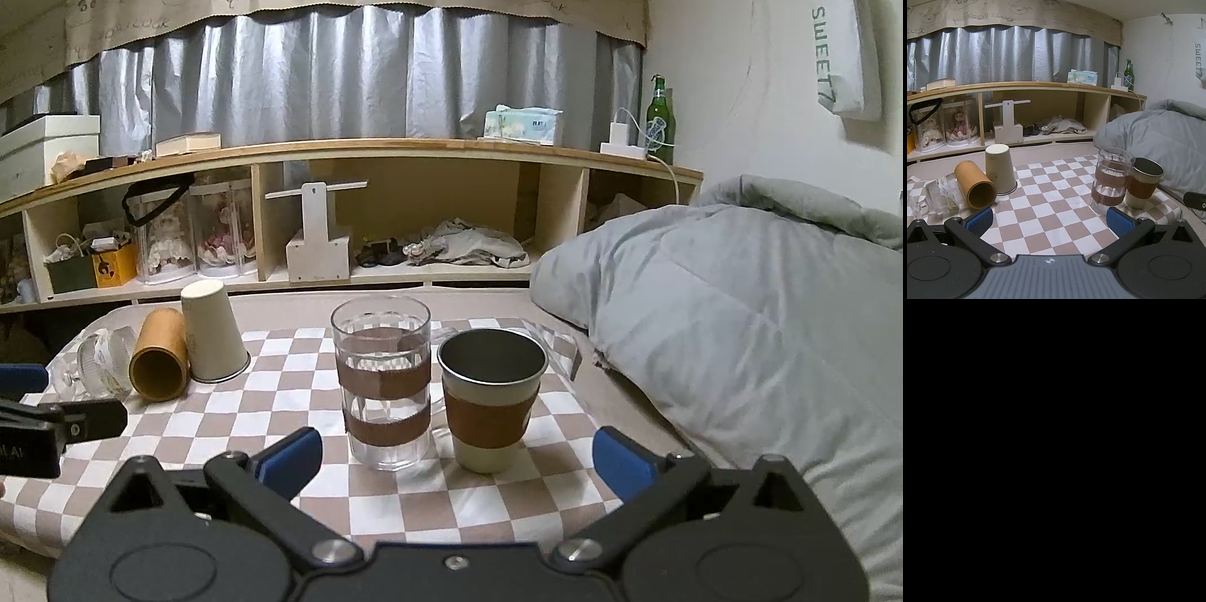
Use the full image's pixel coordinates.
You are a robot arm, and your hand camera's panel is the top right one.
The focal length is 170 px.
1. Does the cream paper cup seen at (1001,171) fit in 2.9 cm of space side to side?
no
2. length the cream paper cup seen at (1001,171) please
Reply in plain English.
Probably 12.4 cm.
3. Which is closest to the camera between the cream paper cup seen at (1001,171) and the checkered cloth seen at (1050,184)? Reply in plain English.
The cream paper cup, it seems.
